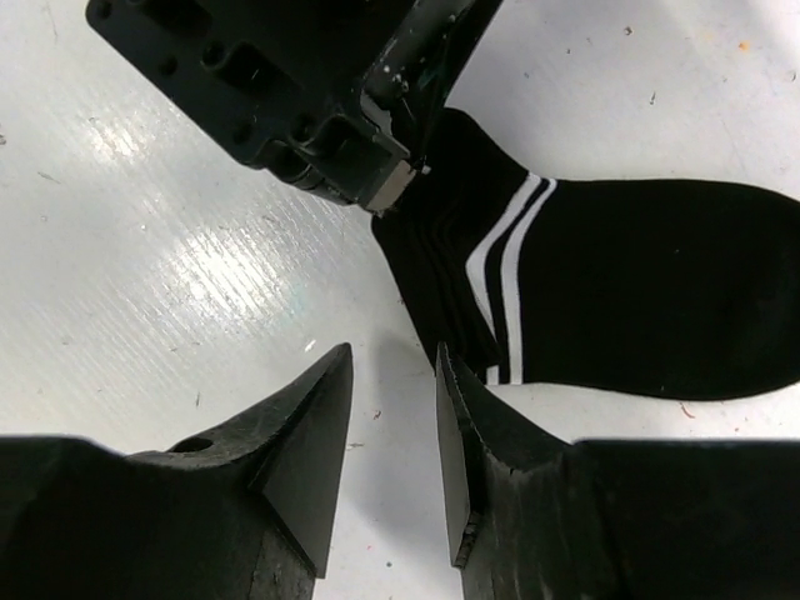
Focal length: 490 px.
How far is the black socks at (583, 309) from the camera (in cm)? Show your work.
Actual span ≈ 7.7 cm
Endpoints: (564, 384), (616, 182)
Apparent span = √((616 - 564)² + (384 - 182)²) = 209 px
Distance from the camera = focal length · actual span / apparent span = 490 · 7.7 / 209 = 18.1 cm
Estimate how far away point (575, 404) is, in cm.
18.4
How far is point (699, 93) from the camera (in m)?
0.178
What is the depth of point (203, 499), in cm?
4.9
